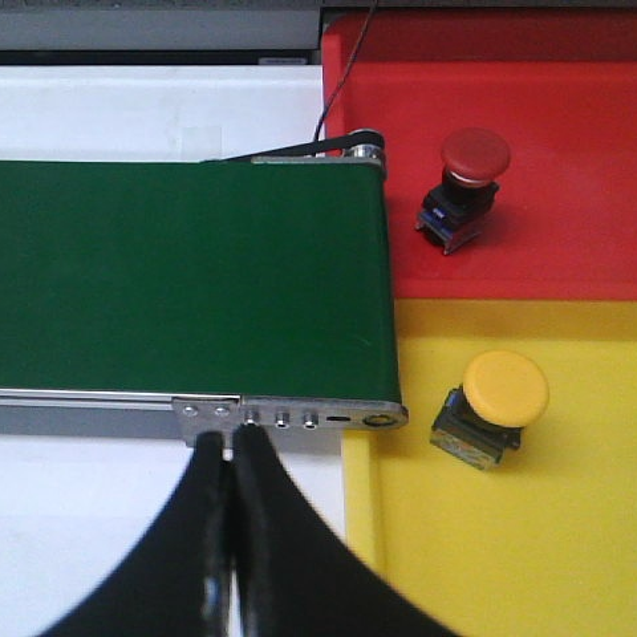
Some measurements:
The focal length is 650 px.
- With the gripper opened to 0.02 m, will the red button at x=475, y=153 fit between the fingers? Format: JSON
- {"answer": false}
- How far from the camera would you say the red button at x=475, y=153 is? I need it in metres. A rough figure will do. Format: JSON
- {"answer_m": 0.37}
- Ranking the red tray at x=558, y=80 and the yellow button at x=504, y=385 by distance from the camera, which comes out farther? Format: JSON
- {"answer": "red tray"}
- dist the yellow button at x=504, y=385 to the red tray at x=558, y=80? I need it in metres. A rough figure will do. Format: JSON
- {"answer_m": 0.32}
